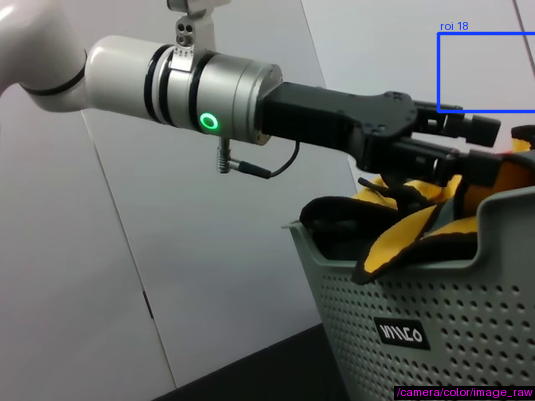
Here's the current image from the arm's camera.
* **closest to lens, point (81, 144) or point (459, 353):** point (459, 353)
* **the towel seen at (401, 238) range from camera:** 37.4 cm
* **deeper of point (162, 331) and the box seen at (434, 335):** point (162, 331)
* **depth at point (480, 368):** 31.9 cm
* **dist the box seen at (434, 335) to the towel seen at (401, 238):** 7.1 cm
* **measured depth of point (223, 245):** 77.9 cm
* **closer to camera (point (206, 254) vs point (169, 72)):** point (169, 72)
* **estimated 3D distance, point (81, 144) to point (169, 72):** 39.6 cm
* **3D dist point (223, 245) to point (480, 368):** 50.5 cm
